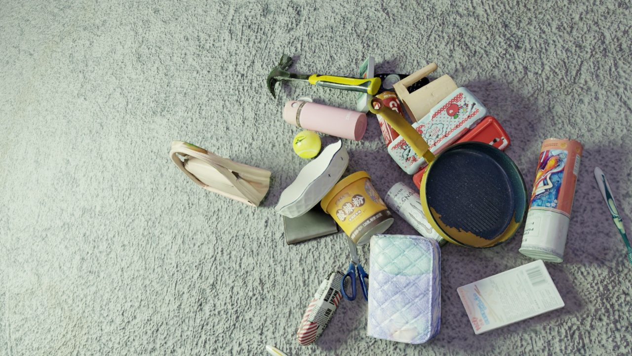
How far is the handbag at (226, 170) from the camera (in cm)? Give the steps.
Edge pixels: (169, 156), (268, 191)
Actual span across the line of sight ≈ 23.5 cm
Apparent span = √((268 − 169)² + (191 − 156)²) = 105 px
Focal length ≈ 450 px
Depth = focal length × actual span / apparent span = 450 × 23.5 / 105 = 100.7 cm
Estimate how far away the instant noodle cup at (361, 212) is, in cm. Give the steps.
Edge pixels: (344, 178), (380, 233)
Actual span across the line of sight ≈ 13.6 cm
Apparent span = √((380 − 344)² + (233 − 178)²) = 66 px
Depth = focal length × actual span / apparent span = 450 × 13.6 / 66 = 92.7 cm
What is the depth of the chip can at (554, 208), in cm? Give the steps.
Edge pixels: (564, 139), (539, 259)
Actual span across the line of sight ≈ 22.0 cm
Apparent span = √((564 − 539)² + (259 − 139)²) = 123 px
Depth = focal length × actual span / apparent span = 450 × 22.0 / 123 = 80.5 cm
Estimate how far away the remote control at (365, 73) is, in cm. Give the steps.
Edge pixels: (369, 56), (364, 112)
Actual span across the line of sight ≈ 13.1 cm
Apparent span = √((369 − 364)² + (112 − 56)²) = 56 px
Depth = focal length × actual span / apparent span = 450 × 13.1 / 56 = 105.3 cm
